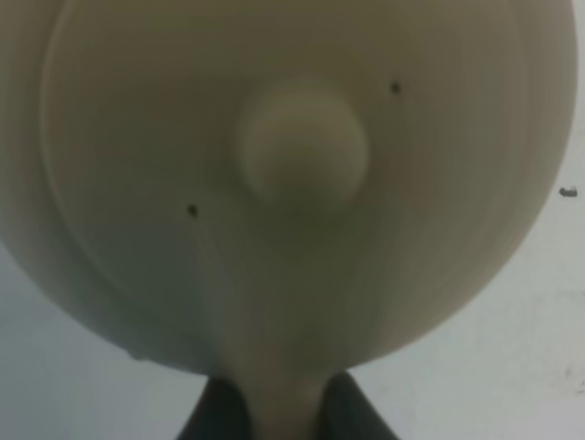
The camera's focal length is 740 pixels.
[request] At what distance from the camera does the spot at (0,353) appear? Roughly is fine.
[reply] 17 cm
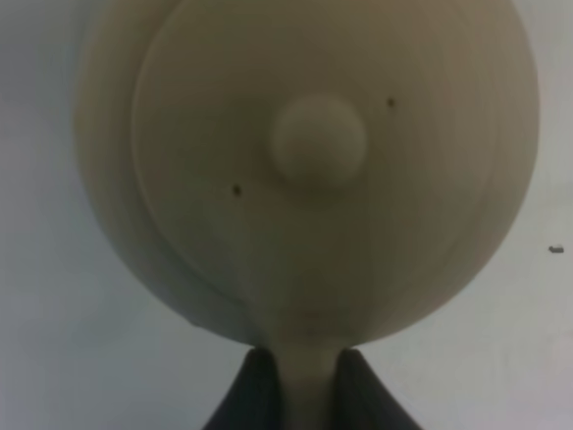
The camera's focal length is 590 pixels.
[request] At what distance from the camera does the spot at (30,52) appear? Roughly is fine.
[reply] 16 cm
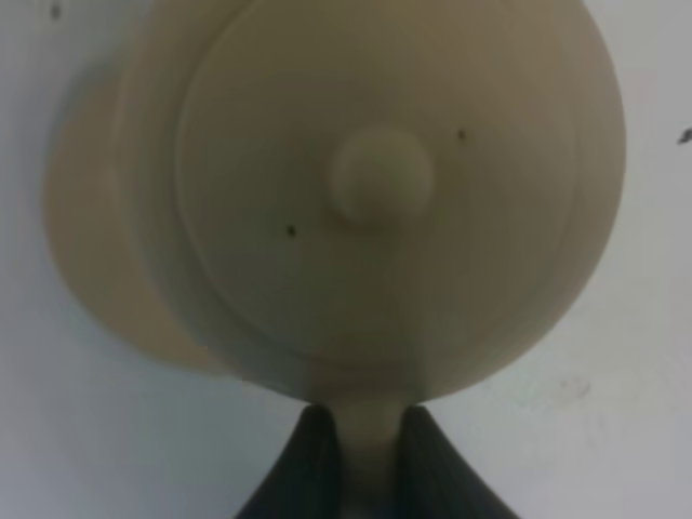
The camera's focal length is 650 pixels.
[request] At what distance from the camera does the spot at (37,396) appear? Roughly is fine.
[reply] 23 cm
